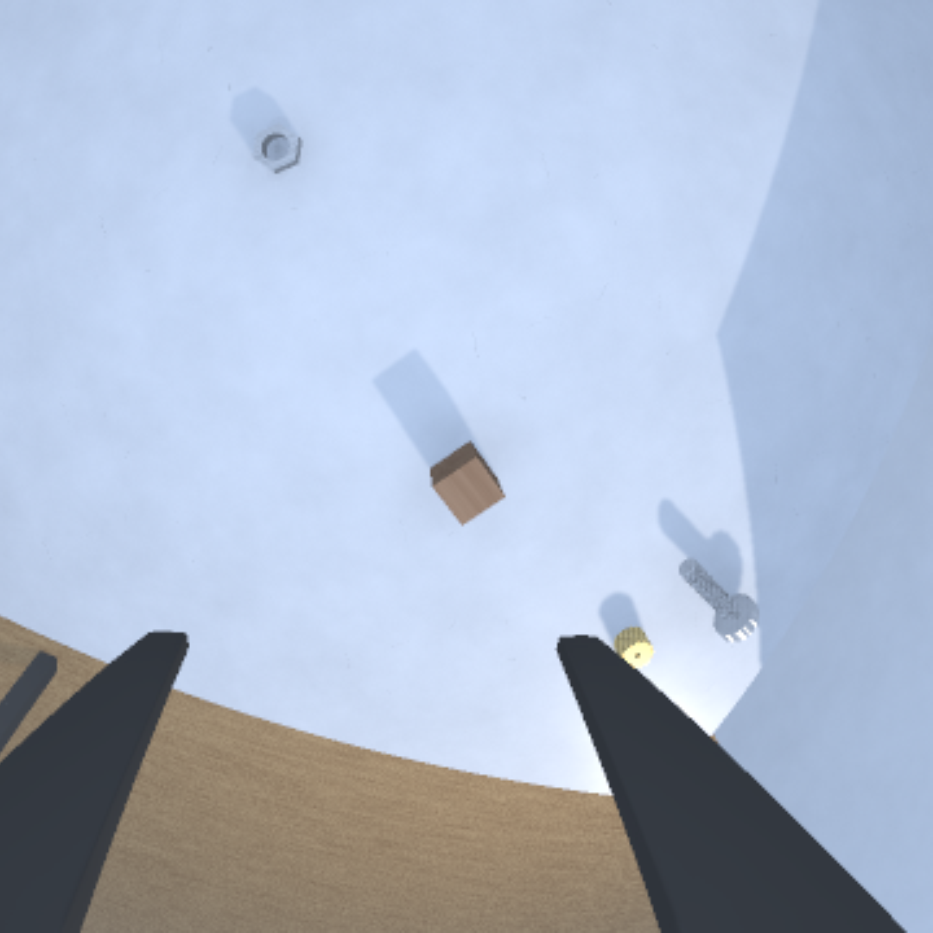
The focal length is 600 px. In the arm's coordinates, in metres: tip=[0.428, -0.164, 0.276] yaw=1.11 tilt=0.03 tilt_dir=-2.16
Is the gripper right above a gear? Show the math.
Gear: pixel (633, 646)
Going straight down, the gripper lands at: (391, 363)
Error right in the picture ≈ 0.189 m
Error up in the picture ≈ -0.200 m
Picture right, in the arm's axes = (cos(yaw), sin(yaw)) = (cos(1.11), sin(1.11)) = (0.445, 0.896)
Picture up, in the arm's axes = (-sin(yaw), cos(yaw)) = (-0.896, 0.445)
Move = error right × picture right + error up × picture up = 0.189 × (0.445, 0.896) + (-0.200) × (-0.896, 0.445) = (0.263, 0.080) m
New position = tip + move = (0.428, -0.164) + (0.263, 0.080) = (0.691, -0.084) m
Distance to move = √(0.263² + 0.080²) = 0.275 m
Lined up (within 0.02 m)? 0.275 ≥ 0.02, so no
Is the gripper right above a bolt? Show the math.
Bolt: pixel (734, 610)
Going straight down, the gripper lands at: (391, 363)
Error right in the picture ≈ 0.269 m
Error up in the picture ≈ -0.169 m
Picture right, in the arm's axes = (cos(yaw), sin(yaw)) = (cos(1.11), sin(1.11)) = (0.445, 0.896)
Picture up, in the arm's axes = (-sin(yaw), cos(yaw)) = (-0.896, 0.445)
Move = error right × picture right + error up × picture up = 0.269 × (0.445, 0.896) + (-0.169) × (-0.896, 0.445) = (0.271, 0.166) m
New position = tip + move = (0.428, -0.164) + (0.271, 0.166) = (0.699, 0.002) m
Distance to move = √(0.271² + 0.166²) = 0.318 m
Lined up (within 0.02 m)? 0.318 ≥ 0.02, so no
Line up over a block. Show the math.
Block: pixel (465, 483)
Going straight down, the gripper lands at: (391, 363)
Error right in the picture ≈ 0.047 m
Error up in the picture ≈ -0.065 m
Picture right, in the arm's axes = (cos(yaw), sin(yaw)) = (cos(1.11), sin(1.11)) = (0.445, 0.896)
Picture up, in the arm's axes = (-sin(yaw), cos(yaw)) = (-0.896, 0.445)
Move = error right × picture right + error up × picture up = 0.047 × (0.445, 0.896) + (-0.065) × (-0.896, 0.445) = (0.079, 0.013) m
New position = tip + move = (0.428, -0.164) + (0.079, 0.013) = (0.507, -0.151) m
Distance to move = √(0.079² + 0.013²) = 0.080 m
Already lined up (within 0.02 m)? 0.080 ≥ 0.02, so no
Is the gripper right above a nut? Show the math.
Nut: pixel (268, 138)
Going straight down, the gripper lands at: (391, 363)
Error right in the picture ≈ -0.075 m
Error up in the picture ≈ 0.139 m
Picture right, in the arm's axes = (cos(yaw), sin(yaw)) = (cos(1.11), sin(1.11)) = (0.445, 0.896)
Picture up, in the arm's axes = (-sin(yaw), cos(yaw)) = (-0.896, 0.445)
Move = error right × picture right + error up × picture up = -0.075 × (0.445, 0.896) + 0.139 × (-0.896, 0.445) = (-0.158, -0.005) m
New position = tip + move = (0.428, -0.164) + (-0.158, -0.005) = (0.270, -0.169) m
Distance to move = √((-0.158)² + (-0.005)²) = 0.158 m
Lined up (within 0.02 m)? 0.158 ≥ 0.02, so no
